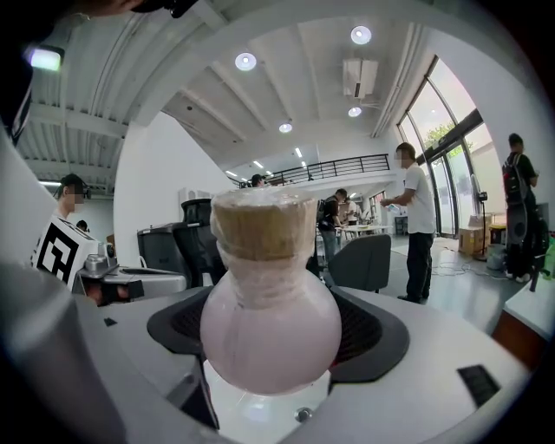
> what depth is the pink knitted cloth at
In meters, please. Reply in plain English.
I don't see the pink knitted cloth anywhere in the frame.
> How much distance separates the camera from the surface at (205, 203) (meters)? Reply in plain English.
The surface at (205, 203) lies at roughly 0.79 meters from the camera.
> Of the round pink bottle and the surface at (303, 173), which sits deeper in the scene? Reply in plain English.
When the round pink bottle and the surface at (303, 173) are compared by camera distance, the farther is the surface at (303, 173).
